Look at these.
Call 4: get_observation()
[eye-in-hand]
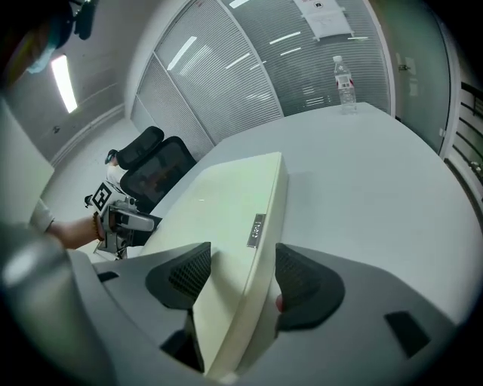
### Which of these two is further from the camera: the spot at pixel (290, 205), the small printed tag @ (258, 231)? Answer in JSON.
{"answer": "spot at pixel (290, 205)"}

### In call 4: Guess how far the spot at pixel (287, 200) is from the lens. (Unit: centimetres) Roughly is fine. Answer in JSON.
{"answer_cm": 18}

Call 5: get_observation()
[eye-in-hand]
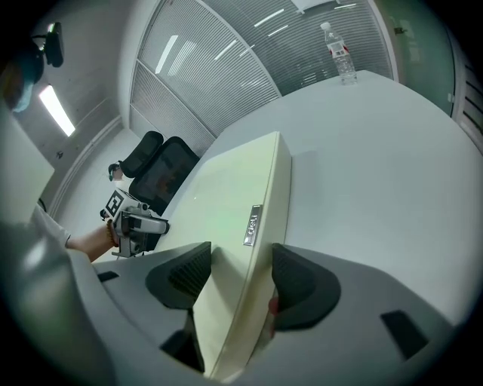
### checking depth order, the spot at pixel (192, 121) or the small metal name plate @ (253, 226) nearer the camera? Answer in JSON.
{"answer": "small metal name plate @ (253, 226)"}

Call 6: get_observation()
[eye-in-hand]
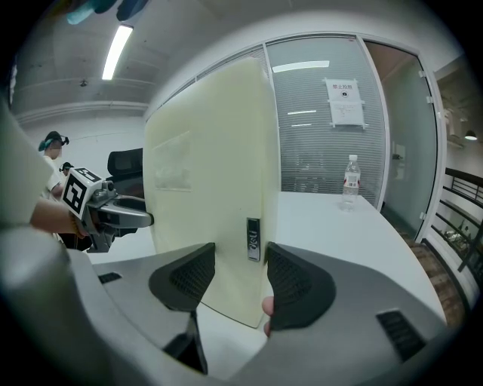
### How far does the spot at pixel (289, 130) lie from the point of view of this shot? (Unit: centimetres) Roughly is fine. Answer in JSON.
{"answer_cm": 86}

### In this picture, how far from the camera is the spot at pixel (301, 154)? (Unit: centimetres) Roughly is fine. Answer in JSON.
{"answer_cm": 87}

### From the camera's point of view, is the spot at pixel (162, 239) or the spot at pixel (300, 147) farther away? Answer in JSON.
{"answer": "spot at pixel (300, 147)"}

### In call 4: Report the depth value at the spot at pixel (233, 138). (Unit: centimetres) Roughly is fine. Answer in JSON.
{"answer_cm": 65}

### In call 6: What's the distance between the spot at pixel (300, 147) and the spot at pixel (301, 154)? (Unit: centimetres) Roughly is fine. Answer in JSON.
{"answer_cm": 6}

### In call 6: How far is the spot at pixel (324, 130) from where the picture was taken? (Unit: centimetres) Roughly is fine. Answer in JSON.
{"answer_cm": 73}

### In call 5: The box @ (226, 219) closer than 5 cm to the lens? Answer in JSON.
{"answer": false}

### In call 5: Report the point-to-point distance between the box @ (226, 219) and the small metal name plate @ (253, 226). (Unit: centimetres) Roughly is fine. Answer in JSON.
{"answer_cm": 3}

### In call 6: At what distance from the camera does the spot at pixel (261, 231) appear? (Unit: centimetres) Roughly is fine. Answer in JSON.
{"answer_cm": 8}

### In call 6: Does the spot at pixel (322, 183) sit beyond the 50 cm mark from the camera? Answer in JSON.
{"answer": true}

